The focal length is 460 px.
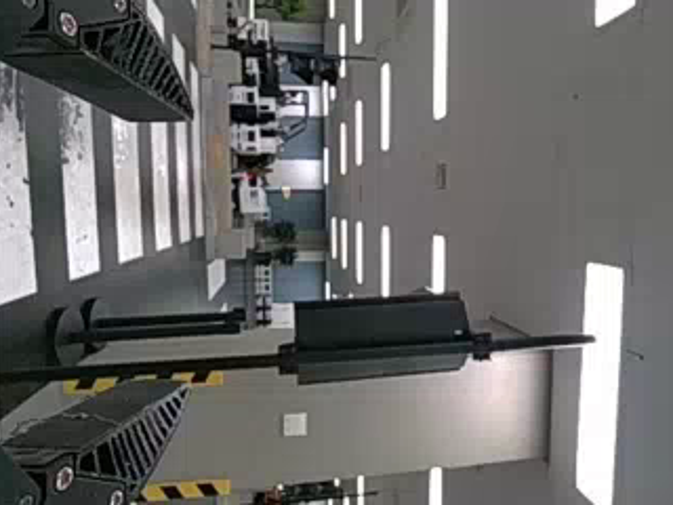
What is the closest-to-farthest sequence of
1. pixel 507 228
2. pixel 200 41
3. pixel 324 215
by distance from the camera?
pixel 507 228 < pixel 200 41 < pixel 324 215

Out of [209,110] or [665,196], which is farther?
[209,110]

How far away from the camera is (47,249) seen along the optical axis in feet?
7.037

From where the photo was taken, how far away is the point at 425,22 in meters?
4.586

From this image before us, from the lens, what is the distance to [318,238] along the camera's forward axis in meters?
10.516

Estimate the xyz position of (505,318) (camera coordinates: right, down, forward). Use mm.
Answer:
(1194, 467, 3147)

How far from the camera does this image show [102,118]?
110.52 inches

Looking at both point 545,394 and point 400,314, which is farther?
point 545,394

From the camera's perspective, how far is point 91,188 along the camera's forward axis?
2.636 meters

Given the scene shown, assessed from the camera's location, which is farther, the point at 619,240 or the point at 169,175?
the point at 169,175

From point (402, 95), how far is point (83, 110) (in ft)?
12.568

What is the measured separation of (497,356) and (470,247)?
4.324ft

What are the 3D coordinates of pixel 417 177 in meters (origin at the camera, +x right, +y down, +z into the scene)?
(0.904, -0.830, 5.013)

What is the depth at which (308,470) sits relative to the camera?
246.6 cm

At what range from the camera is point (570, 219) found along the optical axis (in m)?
2.400

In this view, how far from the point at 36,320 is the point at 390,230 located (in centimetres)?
473.3

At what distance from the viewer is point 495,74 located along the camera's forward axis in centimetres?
318.9

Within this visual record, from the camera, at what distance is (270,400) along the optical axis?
241.6 cm

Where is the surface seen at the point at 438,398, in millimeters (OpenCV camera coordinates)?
(574, 821, 2526)

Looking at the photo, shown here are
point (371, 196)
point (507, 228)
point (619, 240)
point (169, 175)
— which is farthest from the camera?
point (371, 196)

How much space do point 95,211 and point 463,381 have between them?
7.640ft

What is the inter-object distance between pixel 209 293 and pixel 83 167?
3.773m

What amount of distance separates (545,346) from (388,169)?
4726 mm
